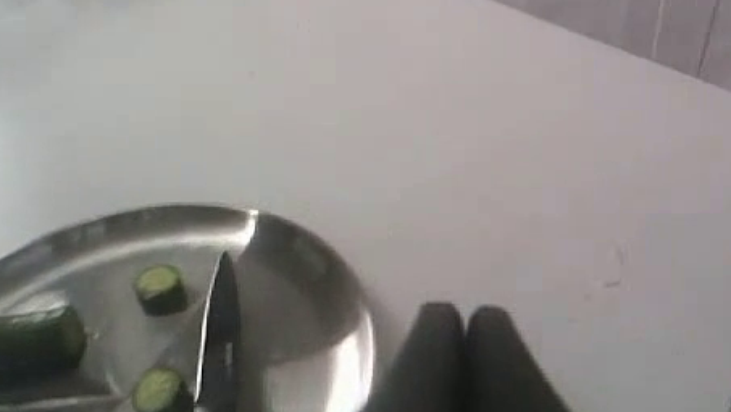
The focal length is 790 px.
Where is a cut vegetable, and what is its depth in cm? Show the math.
Pixel: (162, 293)
Endpoints: (152, 266), (167, 314)
Apparent span = √((167 - 152)² + (314 - 266)²) = 50 px
Real span ≈ 2.9 cm
Depth = focal length × real span / apparent span = 790 × 2.9 / 50 = 45.8 cm
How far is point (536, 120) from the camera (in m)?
0.61
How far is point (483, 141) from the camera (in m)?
0.60
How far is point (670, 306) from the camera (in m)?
0.46
